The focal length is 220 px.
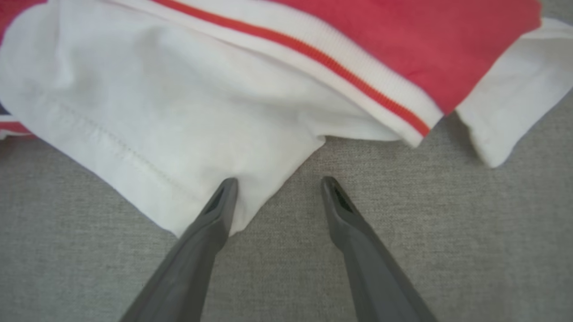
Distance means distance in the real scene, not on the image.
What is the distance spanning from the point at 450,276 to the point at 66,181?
0.18m

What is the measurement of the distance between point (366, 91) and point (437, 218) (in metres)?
0.06

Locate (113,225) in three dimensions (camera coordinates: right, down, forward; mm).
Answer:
(-80, 22, 99)

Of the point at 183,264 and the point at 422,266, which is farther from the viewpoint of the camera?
the point at 422,266

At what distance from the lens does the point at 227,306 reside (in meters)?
0.09

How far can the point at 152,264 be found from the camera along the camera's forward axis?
0.313ft

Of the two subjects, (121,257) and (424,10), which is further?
(121,257)

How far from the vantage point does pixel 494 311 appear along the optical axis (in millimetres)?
82

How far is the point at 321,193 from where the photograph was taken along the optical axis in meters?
0.09

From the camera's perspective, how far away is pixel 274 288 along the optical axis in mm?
90

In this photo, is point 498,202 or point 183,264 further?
point 498,202

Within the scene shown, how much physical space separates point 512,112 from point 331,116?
8.0cm

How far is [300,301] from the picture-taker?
8.9cm

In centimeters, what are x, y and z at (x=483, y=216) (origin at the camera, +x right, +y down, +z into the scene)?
(8.2, 1.6, 8.8)

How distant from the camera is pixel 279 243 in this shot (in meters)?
0.09

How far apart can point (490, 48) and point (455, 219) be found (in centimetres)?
6.3

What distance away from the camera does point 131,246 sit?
3.83 inches

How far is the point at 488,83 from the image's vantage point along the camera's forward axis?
0.09 meters

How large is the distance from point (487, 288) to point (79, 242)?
180mm

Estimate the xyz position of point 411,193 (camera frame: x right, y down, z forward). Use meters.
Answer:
(0.052, 0.007, 0.092)
